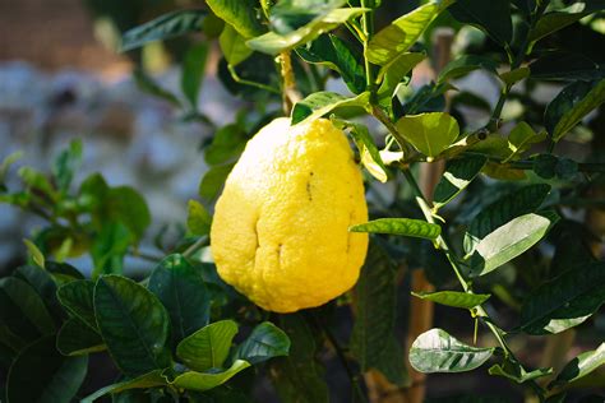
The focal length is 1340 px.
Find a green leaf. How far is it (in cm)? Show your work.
Pixel: (377, 318)
Edges: (373, 240), (391, 381)
Size in the image = √((391 - 373)² + (381 - 240)²) = 142 px
True size ≈ 11.3 cm
Distance from the camera = focal length × true size / size in the image = 1340 × 11.3 / 142 = 106.6 cm
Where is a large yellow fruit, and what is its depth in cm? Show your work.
Pixel: (292, 217)
Edges: (277, 311), (308, 123)
Size in the image = √((308 - 277)² + (311 - 123)²) = 191 px
True size ≈ 13.1 cm
Distance from the camera = focal length × true size / size in the image = 1340 × 13.1 / 191 = 91.9 cm
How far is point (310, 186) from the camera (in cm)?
91.2
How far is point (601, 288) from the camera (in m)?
0.878
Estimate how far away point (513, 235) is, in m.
0.873
